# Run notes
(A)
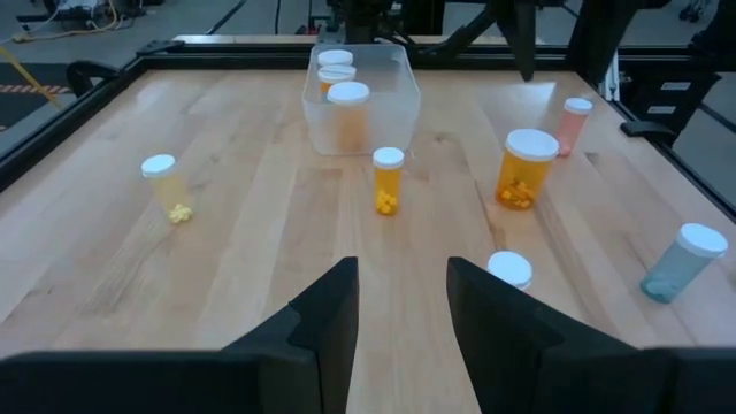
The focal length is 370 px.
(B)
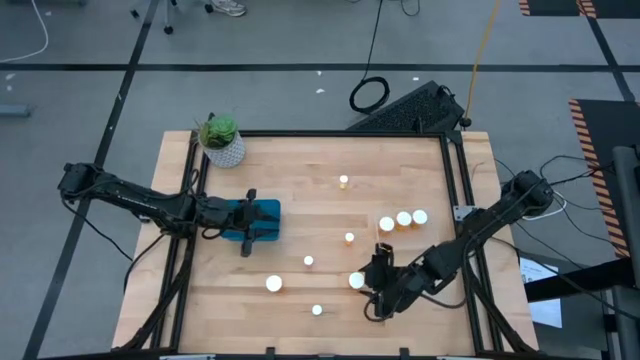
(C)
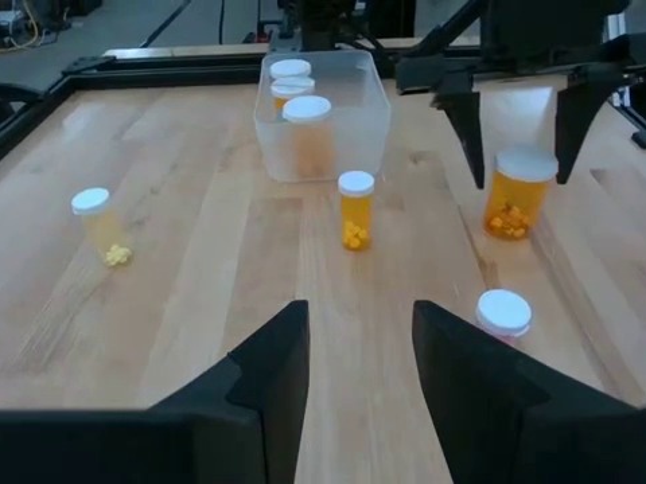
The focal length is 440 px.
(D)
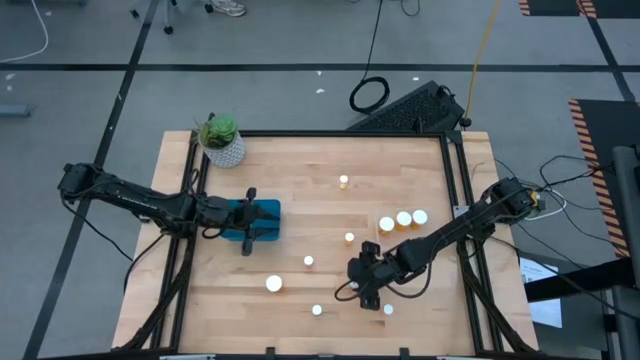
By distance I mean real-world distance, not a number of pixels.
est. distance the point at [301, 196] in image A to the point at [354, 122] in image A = 9.9 cm
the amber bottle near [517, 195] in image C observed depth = 32.9 cm
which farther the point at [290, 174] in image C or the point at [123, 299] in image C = the point at [290, 174] in image C
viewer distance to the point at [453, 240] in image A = 32.7 cm
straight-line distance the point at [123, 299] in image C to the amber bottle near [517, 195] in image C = 30.6 cm
